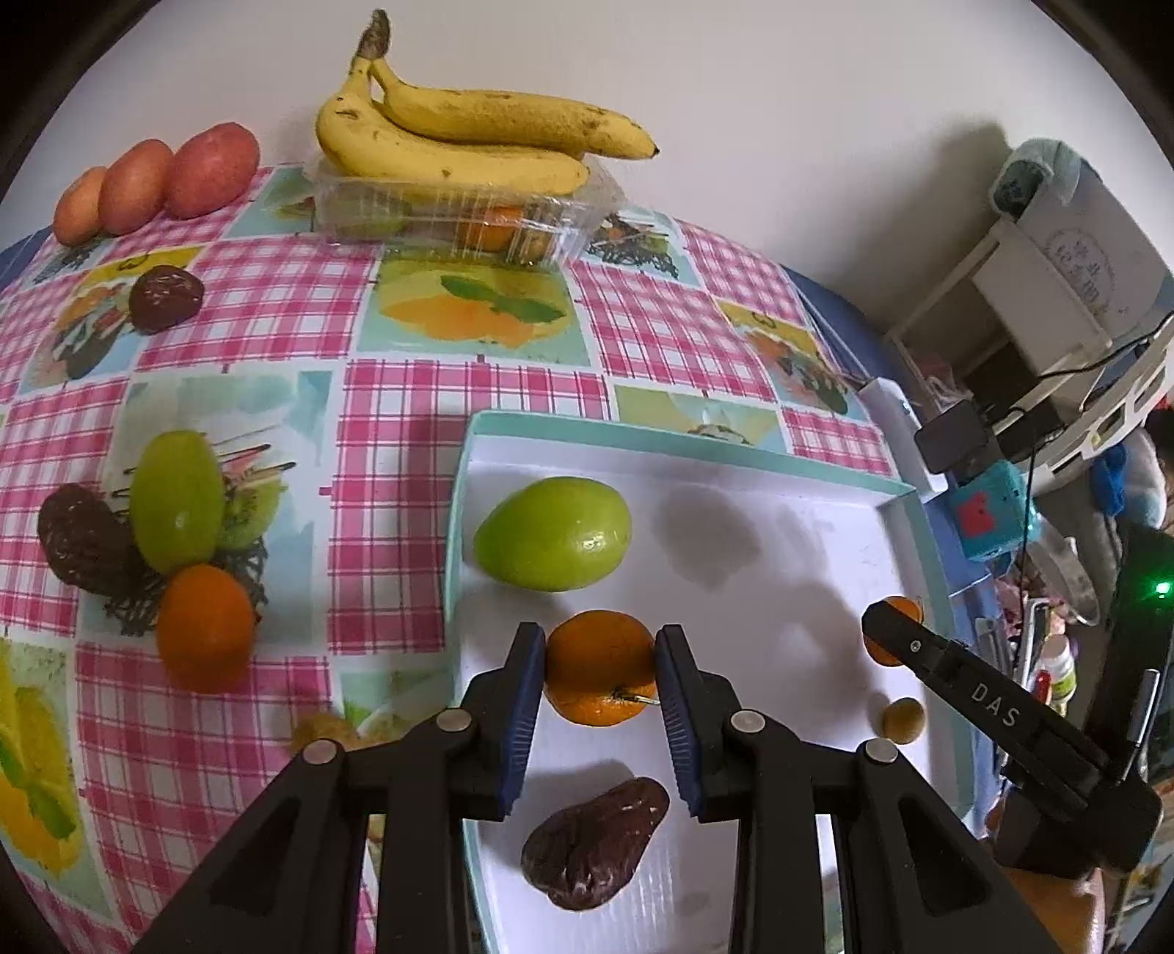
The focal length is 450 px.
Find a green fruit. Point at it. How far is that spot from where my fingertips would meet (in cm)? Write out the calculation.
Where the fingertips would meet: at (593, 633), depth ≈ 13.1 cm
Green fruit: at (560, 534), depth ≈ 13.6 cm
Forward = object depth − fingertip depth = 13.6 − 13.1 = 0.5 cm
Right of the fingertips ≈ -1.0 cm
Down from the fingertips ≈ -2.9 cm
Total distance = √(forward² + right² + down²) = √(0.5² + (-1.0)² + (-2.9)²) = 3.1 cm
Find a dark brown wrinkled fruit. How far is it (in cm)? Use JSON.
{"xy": [585, 853], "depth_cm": 10.2}
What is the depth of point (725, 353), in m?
0.264
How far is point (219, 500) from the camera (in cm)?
11.1
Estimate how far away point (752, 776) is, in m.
0.065
